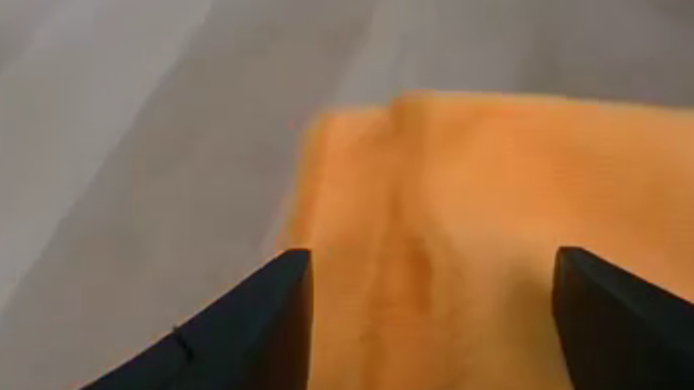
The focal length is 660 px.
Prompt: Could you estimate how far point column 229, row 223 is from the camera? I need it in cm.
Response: Depth: 15.4 cm.

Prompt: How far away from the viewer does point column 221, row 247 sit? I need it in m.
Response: About 0.150 m.

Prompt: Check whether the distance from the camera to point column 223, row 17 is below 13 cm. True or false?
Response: False

